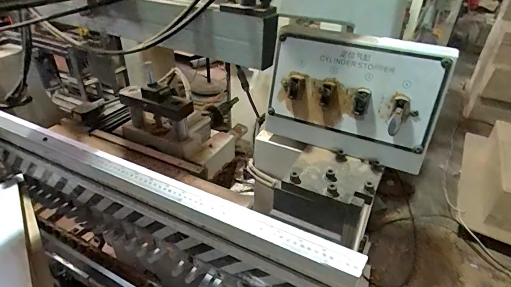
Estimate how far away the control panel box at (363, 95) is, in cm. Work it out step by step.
Edge pixels: (273, 66), (439, 112)
True size ≈ 23.8 cm
Size in the image = √((439 − 273)² + (112 − 66)²) = 172 px
Focal length ≈ 330 px
Distance = focal length × true size / size in the image = 330 × 23.8 / 172 = 45.7 cm
